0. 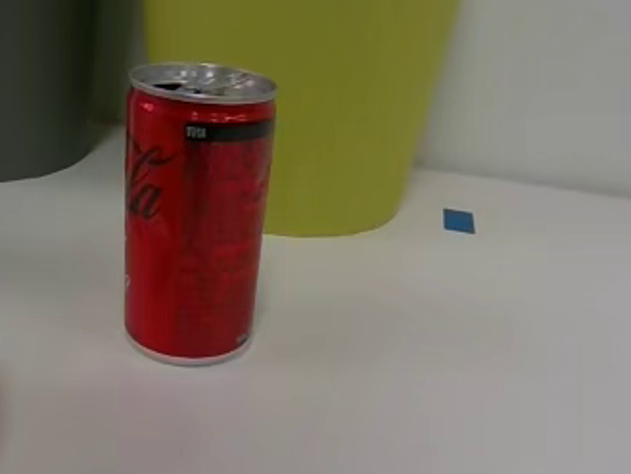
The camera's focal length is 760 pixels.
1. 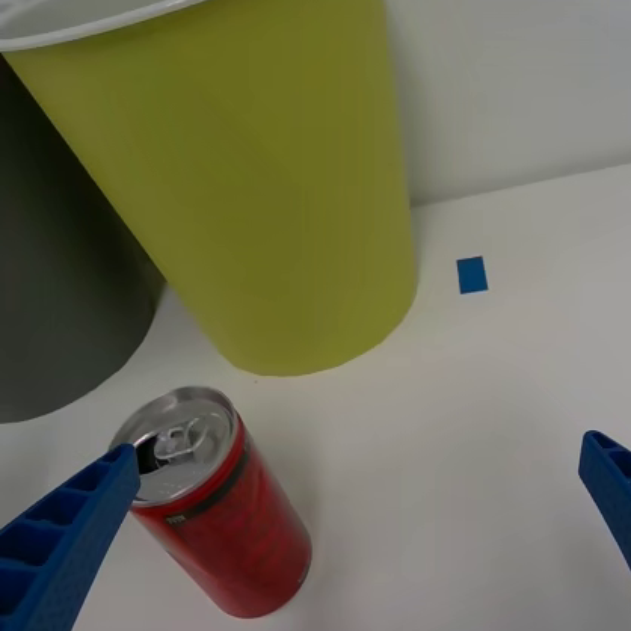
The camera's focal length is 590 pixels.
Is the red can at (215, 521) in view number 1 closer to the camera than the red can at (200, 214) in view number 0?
Yes

